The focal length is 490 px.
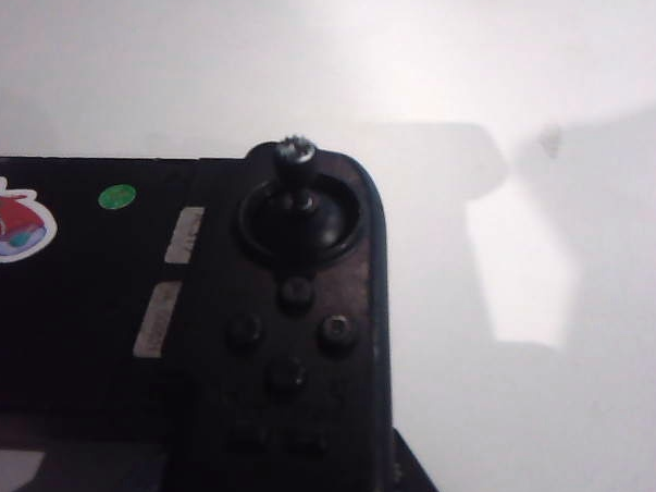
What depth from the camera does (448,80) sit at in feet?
0.660

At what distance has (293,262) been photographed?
10.8 cm

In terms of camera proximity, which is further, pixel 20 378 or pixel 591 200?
pixel 591 200

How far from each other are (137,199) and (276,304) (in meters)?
0.061

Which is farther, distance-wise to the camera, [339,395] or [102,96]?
[102,96]

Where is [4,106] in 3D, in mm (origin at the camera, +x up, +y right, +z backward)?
(57, -133, -204)

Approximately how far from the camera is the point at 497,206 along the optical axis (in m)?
0.166

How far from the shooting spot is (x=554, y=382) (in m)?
0.134

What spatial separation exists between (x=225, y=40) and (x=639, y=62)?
0.175 meters

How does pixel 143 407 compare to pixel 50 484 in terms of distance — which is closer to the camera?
pixel 143 407

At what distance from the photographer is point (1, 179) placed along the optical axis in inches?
5.71

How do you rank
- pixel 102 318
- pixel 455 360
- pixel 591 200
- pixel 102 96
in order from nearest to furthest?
1. pixel 102 318
2. pixel 455 360
3. pixel 591 200
4. pixel 102 96

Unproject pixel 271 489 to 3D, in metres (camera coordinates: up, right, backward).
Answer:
(-0.040, -0.009, -0.082)

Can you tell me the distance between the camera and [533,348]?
0.455 ft

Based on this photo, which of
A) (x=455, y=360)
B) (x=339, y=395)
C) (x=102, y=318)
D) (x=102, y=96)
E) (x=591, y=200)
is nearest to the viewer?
(x=339, y=395)

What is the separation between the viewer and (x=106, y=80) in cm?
21.0

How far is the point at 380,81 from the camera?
203mm

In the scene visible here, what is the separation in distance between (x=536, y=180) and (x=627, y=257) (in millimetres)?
38

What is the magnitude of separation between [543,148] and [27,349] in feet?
0.558

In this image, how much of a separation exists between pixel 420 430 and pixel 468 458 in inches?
0.51

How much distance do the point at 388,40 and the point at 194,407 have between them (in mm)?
181

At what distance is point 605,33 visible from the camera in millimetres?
214

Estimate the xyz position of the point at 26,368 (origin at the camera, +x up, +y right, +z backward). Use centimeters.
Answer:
(-2.7, -6.7, -11.1)
